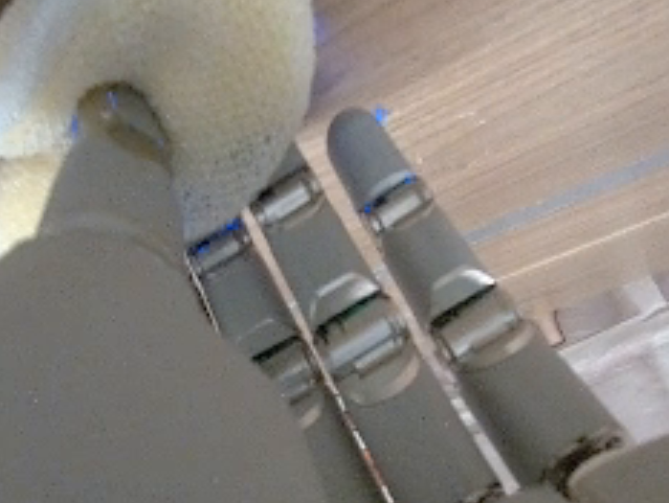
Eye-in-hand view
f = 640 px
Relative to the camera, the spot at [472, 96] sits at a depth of 200 millimeters.
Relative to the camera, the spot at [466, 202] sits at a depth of 271 millimeters.
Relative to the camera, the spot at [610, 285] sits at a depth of 510 millimeters.
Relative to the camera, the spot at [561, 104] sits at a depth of 224 millimeters.
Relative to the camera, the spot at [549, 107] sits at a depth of 223 millimeters.
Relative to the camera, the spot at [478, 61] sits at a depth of 185 millimeters.
